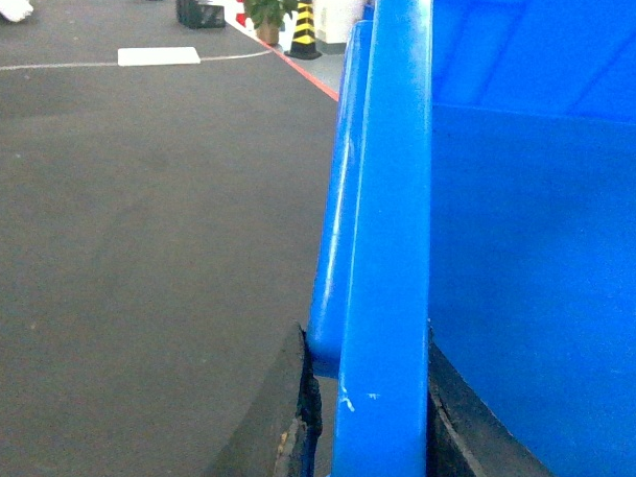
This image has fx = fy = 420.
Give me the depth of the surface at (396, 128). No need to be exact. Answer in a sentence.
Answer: Looking through the camera, the surface at (396, 128) is about 9 cm away.
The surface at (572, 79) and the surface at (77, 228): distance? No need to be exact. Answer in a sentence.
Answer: The surface at (77, 228) lies at a distance from the surface at (572, 79) of about 58 cm.
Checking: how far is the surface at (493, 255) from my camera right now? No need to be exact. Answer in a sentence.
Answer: In this image, the depth of the surface at (493, 255) is roughly 26 cm.
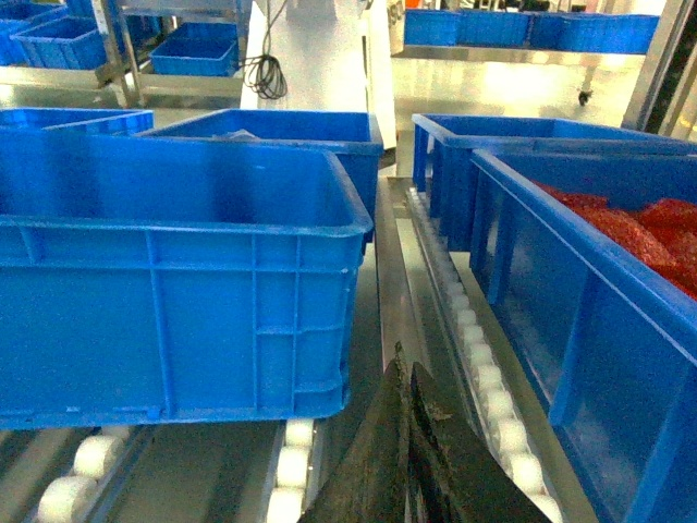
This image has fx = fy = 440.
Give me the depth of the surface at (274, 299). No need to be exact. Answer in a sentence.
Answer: Looking through the camera, the surface at (274, 299) is about 30 cm away.
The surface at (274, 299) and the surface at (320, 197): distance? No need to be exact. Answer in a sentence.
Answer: The surface at (320, 197) lies at a distance from the surface at (274, 299) of about 31 cm.
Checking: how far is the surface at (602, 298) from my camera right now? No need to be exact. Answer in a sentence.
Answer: In this image, the depth of the surface at (602, 298) is roughly 28 cm.
